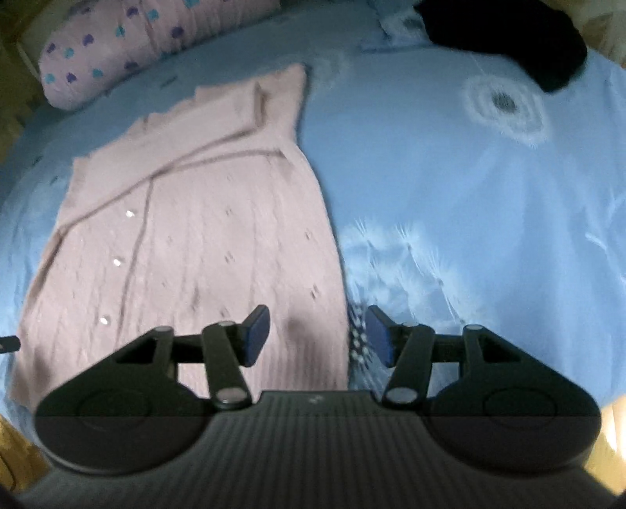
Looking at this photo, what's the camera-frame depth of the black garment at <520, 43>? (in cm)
29.6 cm.
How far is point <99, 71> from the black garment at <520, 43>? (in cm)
108.8 cm.
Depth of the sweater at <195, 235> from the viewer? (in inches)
10.3 in.
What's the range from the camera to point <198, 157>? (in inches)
12.8 in.
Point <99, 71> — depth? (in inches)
23.7 in.
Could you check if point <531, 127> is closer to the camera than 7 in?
Nope.
